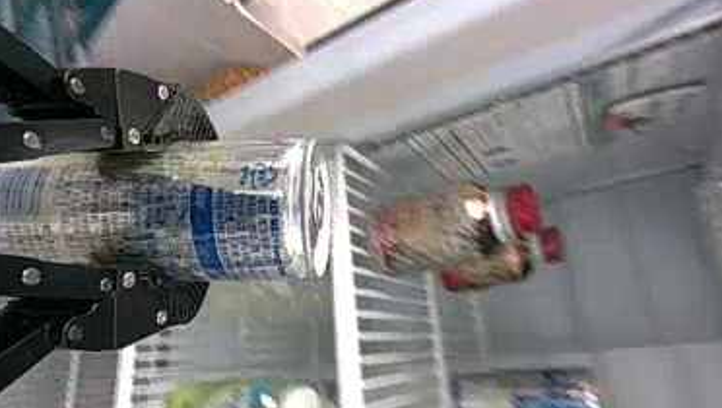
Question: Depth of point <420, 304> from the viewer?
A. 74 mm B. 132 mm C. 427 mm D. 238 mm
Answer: C.

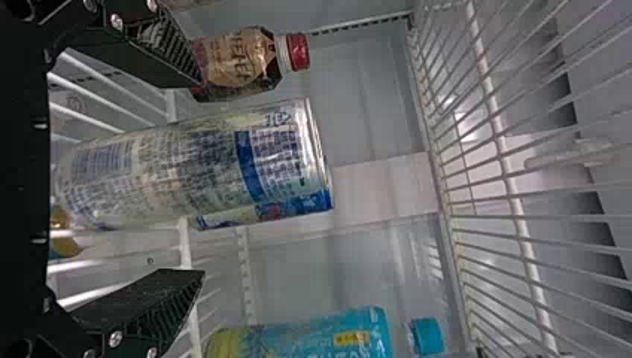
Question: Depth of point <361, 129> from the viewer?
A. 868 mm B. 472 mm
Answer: B.

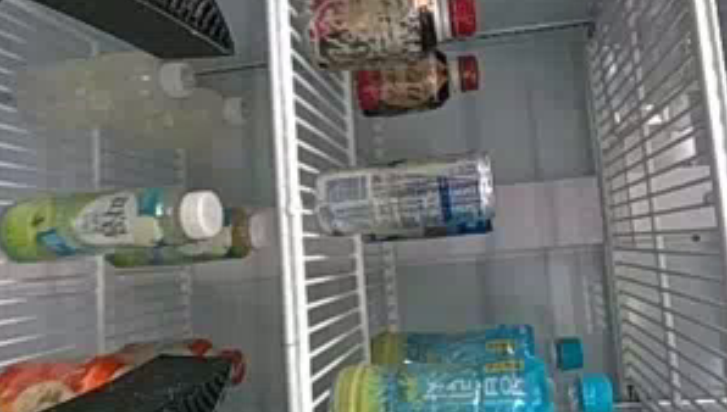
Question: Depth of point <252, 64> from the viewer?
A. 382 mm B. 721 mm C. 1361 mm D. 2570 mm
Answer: B.

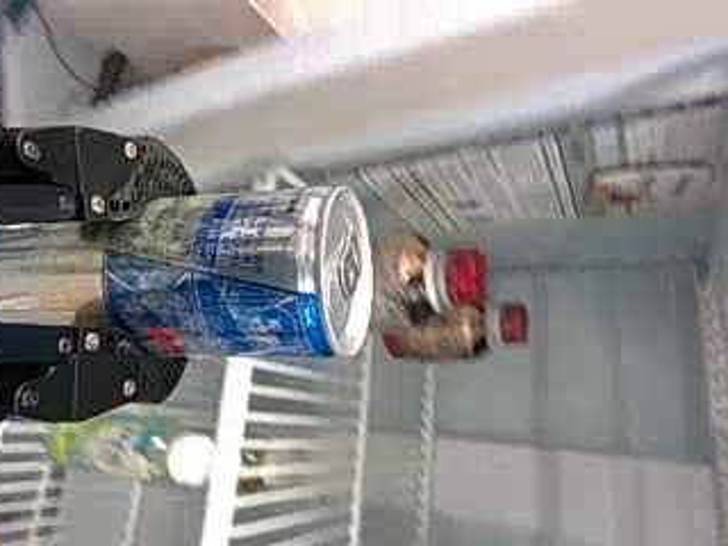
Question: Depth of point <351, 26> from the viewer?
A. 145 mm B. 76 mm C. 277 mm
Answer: C.

